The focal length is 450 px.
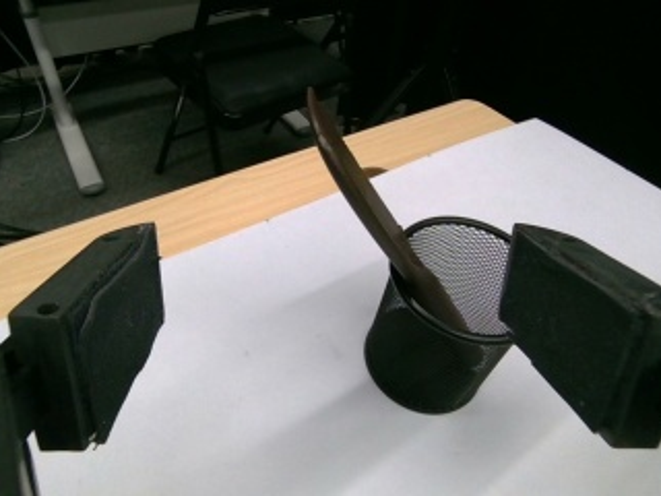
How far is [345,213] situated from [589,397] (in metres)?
0.35

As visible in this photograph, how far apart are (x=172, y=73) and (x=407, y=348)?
1013 millimetres

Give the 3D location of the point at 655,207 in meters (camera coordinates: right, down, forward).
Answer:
(0.338, -0.042, 0.485)

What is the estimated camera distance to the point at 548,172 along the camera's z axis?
1.658 feet

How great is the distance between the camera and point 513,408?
0.31 meters

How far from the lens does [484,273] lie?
297 mm

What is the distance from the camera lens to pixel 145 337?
91 millimetres

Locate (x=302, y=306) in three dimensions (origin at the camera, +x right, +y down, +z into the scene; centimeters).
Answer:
(-2.2, 4.5, 34.5)

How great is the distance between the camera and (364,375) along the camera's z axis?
313mm

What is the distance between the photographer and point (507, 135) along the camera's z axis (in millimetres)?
548

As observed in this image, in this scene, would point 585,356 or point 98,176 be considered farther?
point 98,176

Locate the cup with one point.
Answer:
(434,315)

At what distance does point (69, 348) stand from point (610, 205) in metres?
0.53

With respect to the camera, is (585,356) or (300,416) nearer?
(585,356)

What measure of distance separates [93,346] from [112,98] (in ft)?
6.21

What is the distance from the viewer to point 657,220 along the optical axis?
471 millimetres

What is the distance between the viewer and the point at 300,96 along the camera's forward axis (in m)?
1.06

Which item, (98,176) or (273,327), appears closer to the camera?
(273,327)
